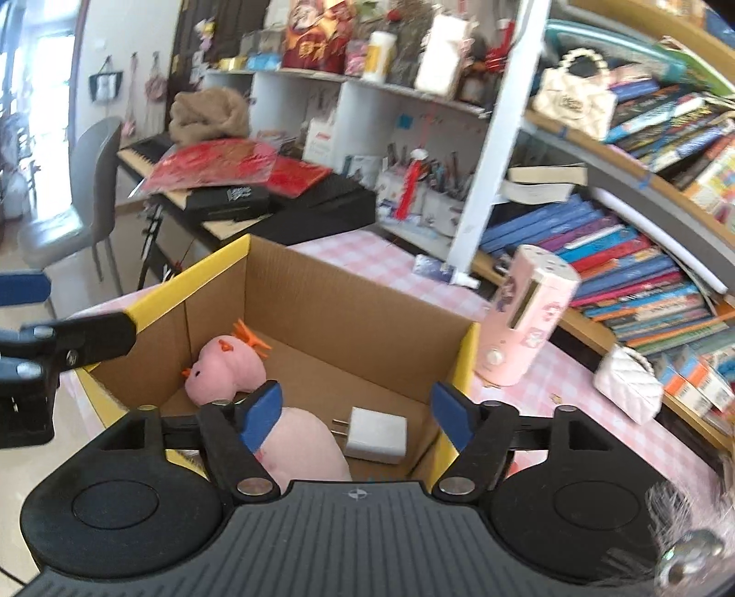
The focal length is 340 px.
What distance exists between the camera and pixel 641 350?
17.95 inches

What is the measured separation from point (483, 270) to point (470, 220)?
9.4 cm

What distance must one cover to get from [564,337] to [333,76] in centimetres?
75.9

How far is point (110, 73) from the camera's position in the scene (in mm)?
1370

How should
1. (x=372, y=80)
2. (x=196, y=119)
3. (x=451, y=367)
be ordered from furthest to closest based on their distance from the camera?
(x=196, y=119) > (x=372, y=80) > (x=451, y=367)

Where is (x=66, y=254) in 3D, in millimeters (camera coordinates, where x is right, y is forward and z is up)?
(-1130, 977, 201)

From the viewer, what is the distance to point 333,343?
0.351 metres

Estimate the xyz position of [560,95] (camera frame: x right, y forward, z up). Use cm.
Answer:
(30.8, 37.6, 31.6)

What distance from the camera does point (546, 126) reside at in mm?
418

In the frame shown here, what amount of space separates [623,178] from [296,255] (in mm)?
561

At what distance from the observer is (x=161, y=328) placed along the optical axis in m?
0.242

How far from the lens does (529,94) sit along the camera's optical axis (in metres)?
0.425

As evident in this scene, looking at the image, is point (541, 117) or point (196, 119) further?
point (196, 119)

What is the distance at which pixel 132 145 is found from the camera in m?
0.936

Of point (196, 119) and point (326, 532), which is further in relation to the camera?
point (196, 119)

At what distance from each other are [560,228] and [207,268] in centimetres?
55.9

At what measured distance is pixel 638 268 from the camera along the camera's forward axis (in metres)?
0.439

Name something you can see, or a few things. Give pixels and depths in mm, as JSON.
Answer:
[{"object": "white quilted purse", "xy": [627, 384], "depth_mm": 371}, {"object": "white plug adapter", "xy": [377, 434], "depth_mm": 278}, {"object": "pink plush chick", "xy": [230, 368], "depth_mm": 282}]
